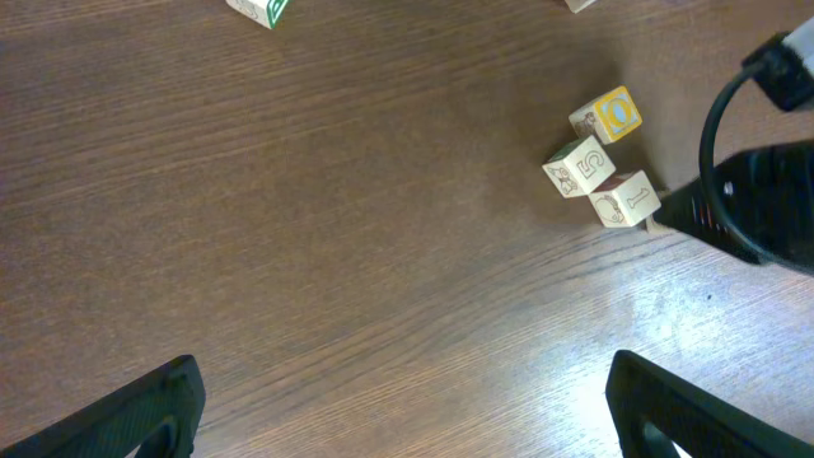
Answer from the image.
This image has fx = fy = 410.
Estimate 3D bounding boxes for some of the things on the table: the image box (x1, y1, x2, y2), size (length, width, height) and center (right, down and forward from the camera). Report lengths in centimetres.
white wooden block: [543, 136, 616, 198], [3.4, 3.3, 3.0], [12.1, -4.4, 29.7] cm
white wooden block: [569, 87, 642, 145], [3.3, 3.3, 3.0], [14.4, -8.0, 30.2] cm

